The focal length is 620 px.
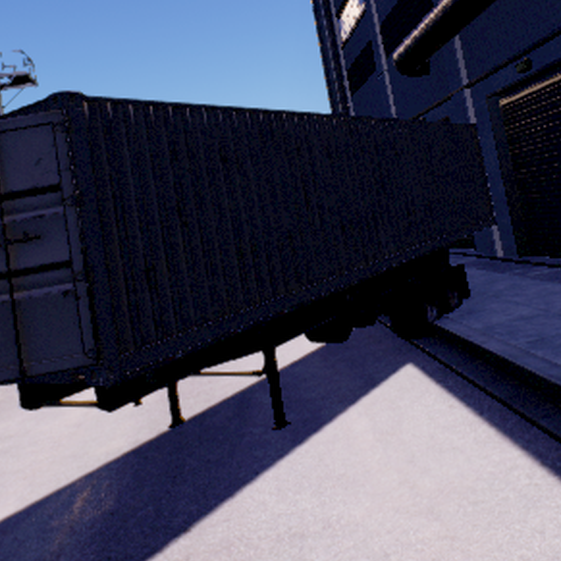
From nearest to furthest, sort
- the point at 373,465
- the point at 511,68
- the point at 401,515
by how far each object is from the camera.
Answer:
1. the point at 401,515
2. the point at 373,465
3. the point at 511,68

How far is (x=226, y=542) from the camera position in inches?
216

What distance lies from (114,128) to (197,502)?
3519 millimetres

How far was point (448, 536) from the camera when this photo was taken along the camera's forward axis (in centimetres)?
478

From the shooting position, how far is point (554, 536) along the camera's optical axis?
446 cm

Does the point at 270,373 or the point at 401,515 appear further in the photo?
the point at 270,373

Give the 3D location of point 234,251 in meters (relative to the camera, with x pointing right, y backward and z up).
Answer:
(-0.48, -6.79, 0.36)

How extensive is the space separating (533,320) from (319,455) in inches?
167

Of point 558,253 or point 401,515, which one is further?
point 558,253

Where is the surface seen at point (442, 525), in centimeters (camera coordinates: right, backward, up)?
(122, -494, -173)

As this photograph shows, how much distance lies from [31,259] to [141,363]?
4.18ft

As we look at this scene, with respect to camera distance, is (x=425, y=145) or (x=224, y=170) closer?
(x=224, y=170)

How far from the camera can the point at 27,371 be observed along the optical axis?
546 centimetres

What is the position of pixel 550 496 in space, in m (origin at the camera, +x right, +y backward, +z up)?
(2.07, -4.96, -1.58)

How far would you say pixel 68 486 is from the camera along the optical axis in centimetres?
753

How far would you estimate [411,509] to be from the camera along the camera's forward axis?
527 centimetres

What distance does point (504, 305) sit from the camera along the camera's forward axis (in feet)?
34.8

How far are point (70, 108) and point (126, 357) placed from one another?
7.03 feet

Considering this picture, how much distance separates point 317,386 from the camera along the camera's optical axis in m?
9.22

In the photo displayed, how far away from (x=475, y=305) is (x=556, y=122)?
5.54 m

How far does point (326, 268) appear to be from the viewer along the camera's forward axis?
821cm

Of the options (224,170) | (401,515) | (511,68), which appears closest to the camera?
(401,515)

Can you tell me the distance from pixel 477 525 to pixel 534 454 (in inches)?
47.3
